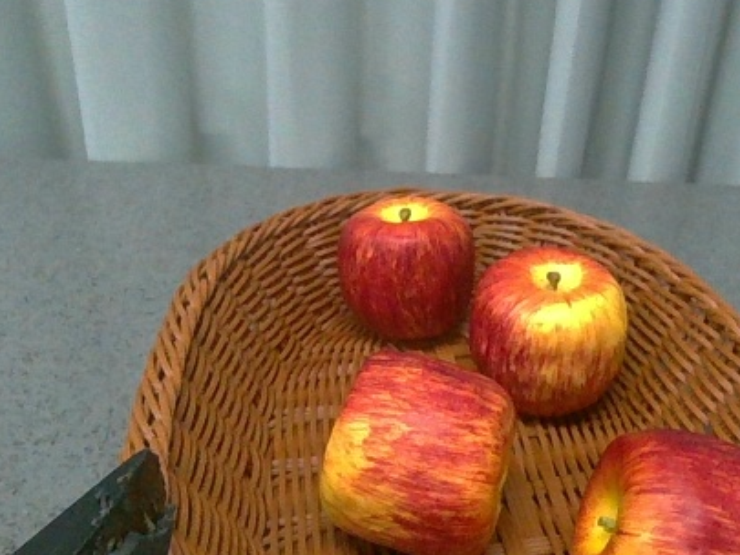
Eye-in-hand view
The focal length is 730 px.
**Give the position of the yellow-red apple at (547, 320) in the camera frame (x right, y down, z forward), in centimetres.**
(6.4, 0.6, 29.8)

